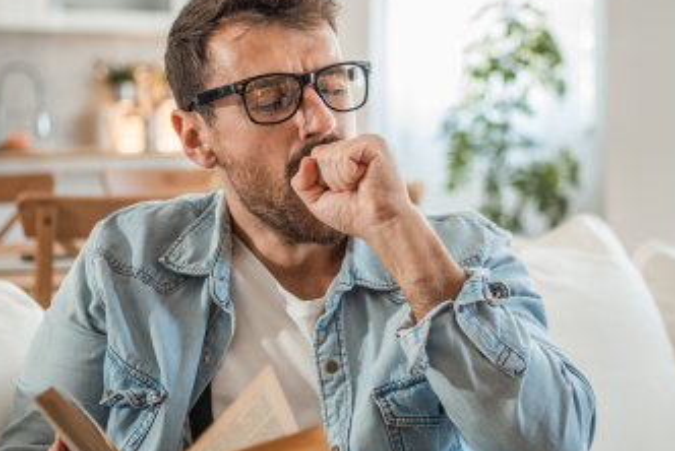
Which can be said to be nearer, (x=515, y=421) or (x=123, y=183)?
(x=515, y=421)

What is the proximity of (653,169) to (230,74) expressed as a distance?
288 centimetres

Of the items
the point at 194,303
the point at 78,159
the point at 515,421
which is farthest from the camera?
the point at 78,159

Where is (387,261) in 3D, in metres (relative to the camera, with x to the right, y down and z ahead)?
(0.05, 0.04, 1.19)

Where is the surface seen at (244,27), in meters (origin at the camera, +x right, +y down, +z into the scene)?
(-0.12, -0.25, 1.40)

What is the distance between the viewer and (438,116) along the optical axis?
5.83 meters

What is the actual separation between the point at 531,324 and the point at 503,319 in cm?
18

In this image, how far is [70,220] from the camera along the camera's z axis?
8.47 feet

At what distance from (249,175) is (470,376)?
44 cm

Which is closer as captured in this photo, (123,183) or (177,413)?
(177,413)

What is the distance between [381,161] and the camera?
1.20 meters

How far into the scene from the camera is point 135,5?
640 cm

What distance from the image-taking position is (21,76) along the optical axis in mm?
6406

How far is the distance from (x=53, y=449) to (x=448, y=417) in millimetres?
440

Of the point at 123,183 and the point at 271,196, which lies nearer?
the point at 271,196

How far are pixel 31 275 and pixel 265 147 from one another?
1507 mm

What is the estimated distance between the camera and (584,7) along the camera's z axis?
4.69m

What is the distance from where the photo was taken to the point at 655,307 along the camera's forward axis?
1.83 meters

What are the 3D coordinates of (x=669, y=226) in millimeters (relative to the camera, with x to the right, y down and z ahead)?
(1225, 4, 3950)

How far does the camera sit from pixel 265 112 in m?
1.38

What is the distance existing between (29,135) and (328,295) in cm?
533

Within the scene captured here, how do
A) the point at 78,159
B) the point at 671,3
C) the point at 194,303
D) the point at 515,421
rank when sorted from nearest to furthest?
the point at 515,421
the point at 194,303
the point at 671,3
the point at 78,159

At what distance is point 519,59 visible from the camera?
4.73m
